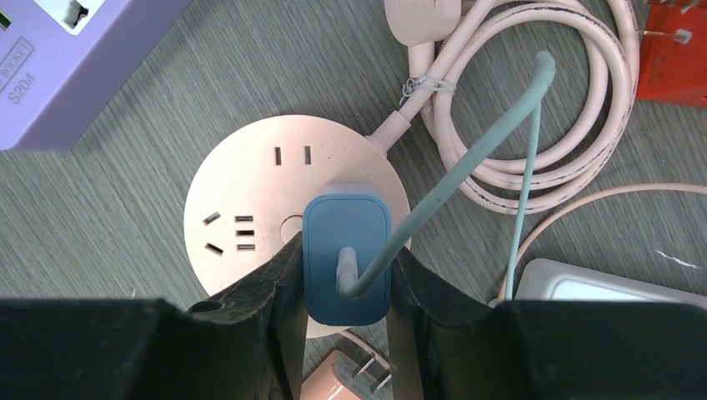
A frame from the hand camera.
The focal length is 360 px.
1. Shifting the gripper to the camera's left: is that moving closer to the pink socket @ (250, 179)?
Yes.
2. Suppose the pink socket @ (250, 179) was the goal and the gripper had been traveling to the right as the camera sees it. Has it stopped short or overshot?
Overshot.
